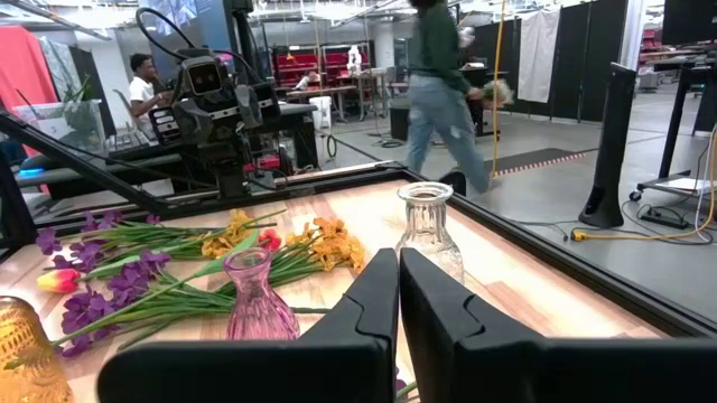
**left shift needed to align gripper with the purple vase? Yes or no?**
Yes.

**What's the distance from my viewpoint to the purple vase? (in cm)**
Approximately 29.7 cm.

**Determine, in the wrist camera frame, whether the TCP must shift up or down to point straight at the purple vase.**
Down.

